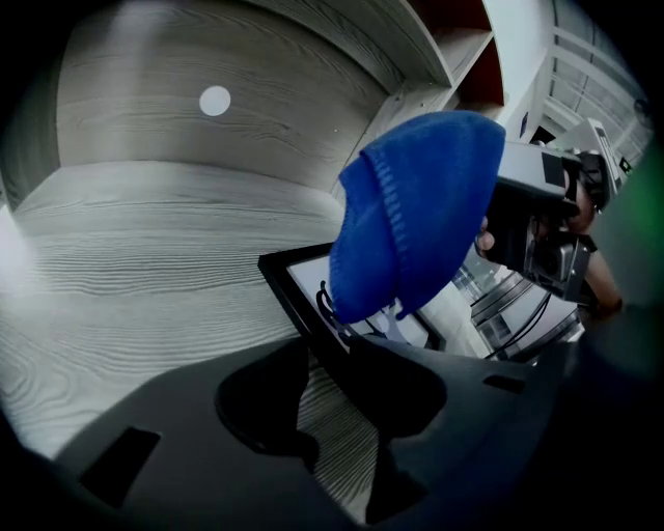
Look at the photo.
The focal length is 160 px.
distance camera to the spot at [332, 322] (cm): 12.1
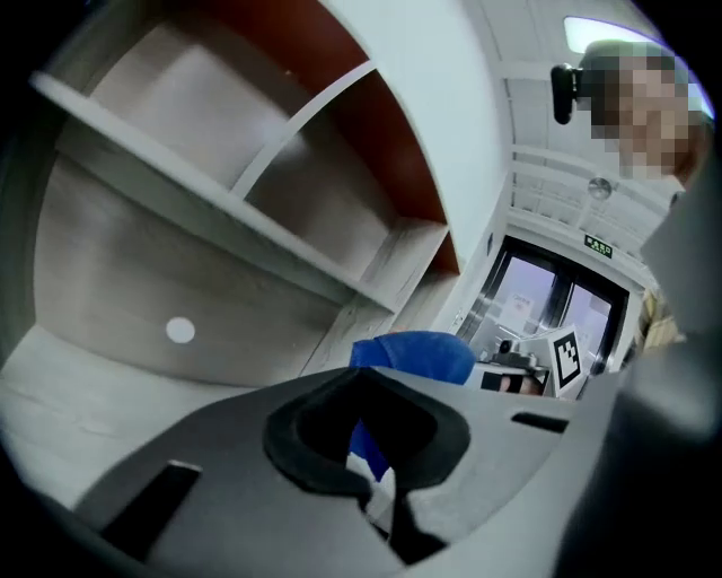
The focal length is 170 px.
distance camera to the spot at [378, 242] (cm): 40.9
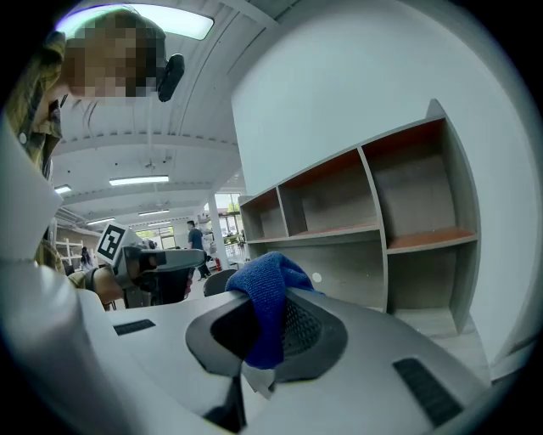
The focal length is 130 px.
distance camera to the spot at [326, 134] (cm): 44.8
